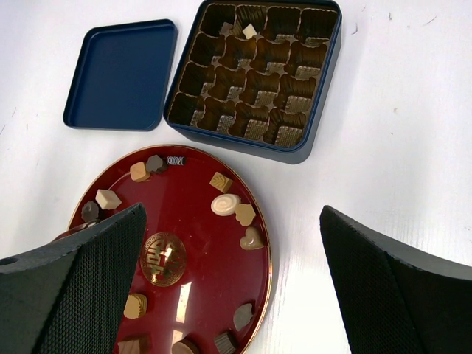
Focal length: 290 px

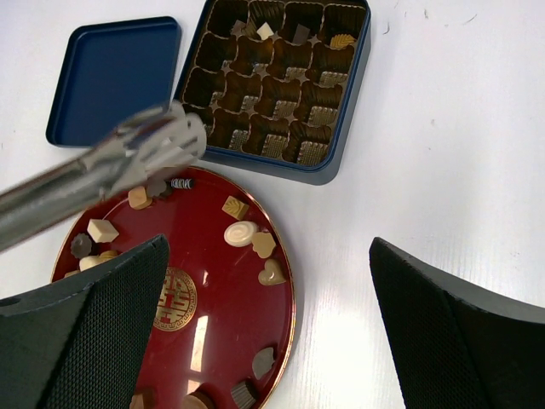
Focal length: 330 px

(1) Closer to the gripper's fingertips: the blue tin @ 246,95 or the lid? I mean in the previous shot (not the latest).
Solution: The blue tin
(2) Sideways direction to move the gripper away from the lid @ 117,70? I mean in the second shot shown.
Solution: Right
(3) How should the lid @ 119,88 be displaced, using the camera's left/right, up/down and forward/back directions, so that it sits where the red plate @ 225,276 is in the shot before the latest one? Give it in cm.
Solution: Right: 18.0 centimeters; down: 26.8 centimeters; back: 12.2 centimeters
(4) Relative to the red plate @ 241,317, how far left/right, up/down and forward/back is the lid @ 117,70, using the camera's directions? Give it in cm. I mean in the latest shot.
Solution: Left: 18.7 centimeters; up: 30.8 centimeters; forward: 11.9 centimeters
